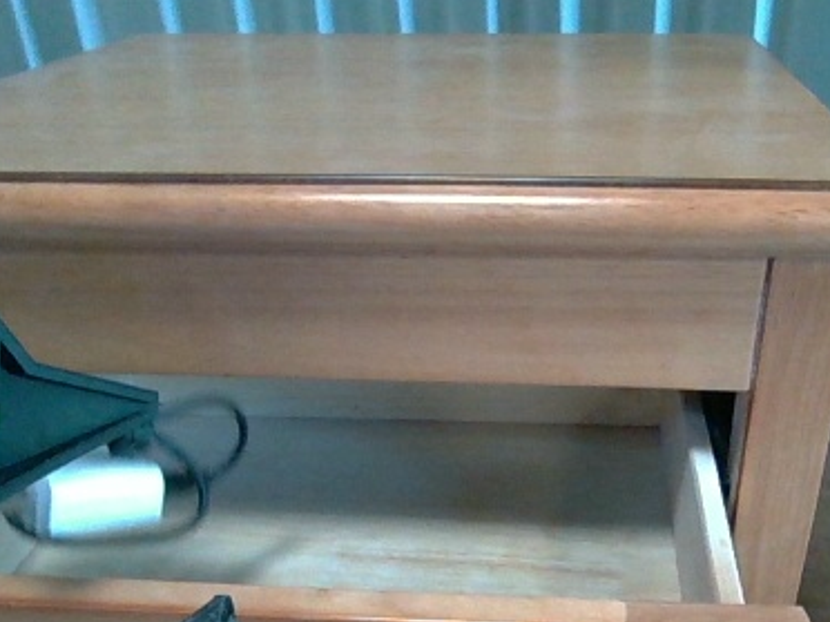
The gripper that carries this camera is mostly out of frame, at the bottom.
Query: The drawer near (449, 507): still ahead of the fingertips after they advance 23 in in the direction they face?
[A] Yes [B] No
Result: [B] No
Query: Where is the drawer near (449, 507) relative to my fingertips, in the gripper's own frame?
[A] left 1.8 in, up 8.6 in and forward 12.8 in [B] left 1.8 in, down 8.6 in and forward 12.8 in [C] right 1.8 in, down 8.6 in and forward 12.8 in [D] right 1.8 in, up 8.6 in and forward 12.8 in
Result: [B] left 1.8 in, down 8.6 in and forward 12.8 in
